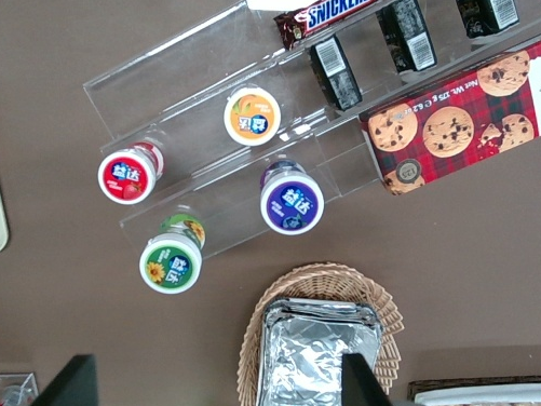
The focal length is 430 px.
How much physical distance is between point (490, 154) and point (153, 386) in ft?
1.87

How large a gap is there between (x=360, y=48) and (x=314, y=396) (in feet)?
1.52

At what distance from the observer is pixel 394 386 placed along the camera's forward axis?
679 millimetres

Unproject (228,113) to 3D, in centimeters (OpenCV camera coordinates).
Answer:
(-3.8, -8.1, 38.7)

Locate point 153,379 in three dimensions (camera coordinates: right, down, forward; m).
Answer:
(-0.183, 0.277, 0.660)

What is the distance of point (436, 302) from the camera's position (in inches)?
25.80

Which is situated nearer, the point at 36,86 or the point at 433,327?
the point at 36,86

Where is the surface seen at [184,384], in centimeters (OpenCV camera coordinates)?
(-13.6, 28.7, 66.5)

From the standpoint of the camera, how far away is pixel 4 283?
0.61m

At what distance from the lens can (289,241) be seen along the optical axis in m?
0.61

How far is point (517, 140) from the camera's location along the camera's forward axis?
433mm

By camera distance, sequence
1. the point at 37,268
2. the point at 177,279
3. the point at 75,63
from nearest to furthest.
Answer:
1. the point at 177,279
2. the point at 75,63
3. the point at 37,268

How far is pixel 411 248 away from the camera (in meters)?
0.63

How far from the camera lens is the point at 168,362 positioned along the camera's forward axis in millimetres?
654

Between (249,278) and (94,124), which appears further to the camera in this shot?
(249,278)

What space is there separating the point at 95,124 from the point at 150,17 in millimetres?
153

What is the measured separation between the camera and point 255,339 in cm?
62.2

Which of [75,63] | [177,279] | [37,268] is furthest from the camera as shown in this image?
[37,268]

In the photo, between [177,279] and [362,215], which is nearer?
[177,279]

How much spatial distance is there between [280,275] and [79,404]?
512mm

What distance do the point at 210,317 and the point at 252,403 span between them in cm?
14.0

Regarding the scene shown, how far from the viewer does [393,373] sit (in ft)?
2.17

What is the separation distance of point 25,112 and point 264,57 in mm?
318
